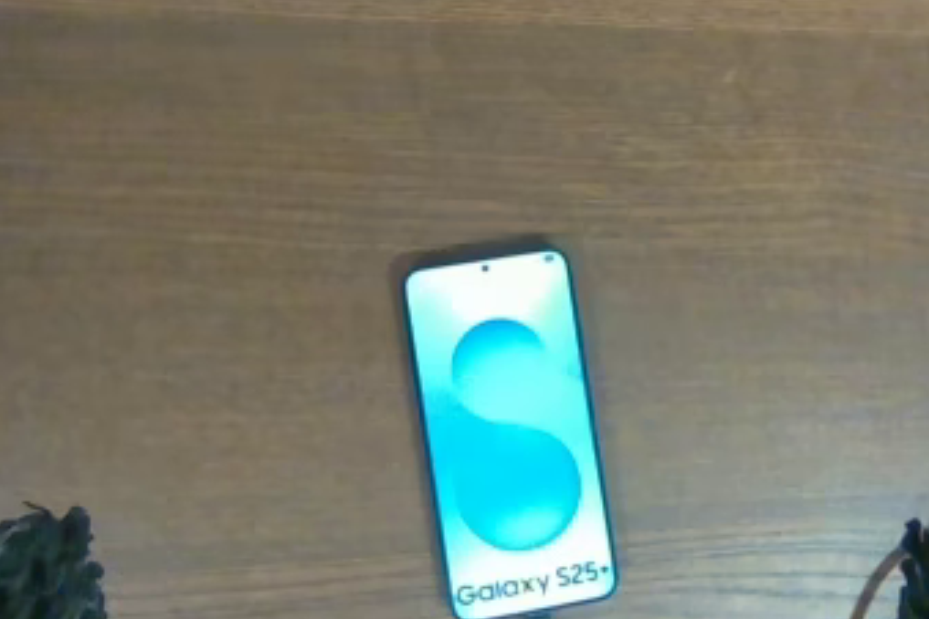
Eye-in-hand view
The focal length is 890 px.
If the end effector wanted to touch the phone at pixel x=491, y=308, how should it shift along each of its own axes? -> left 12 millimeters / down 121 millimeters / forward 272 millimeters
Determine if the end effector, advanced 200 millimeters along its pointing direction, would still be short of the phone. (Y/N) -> Y
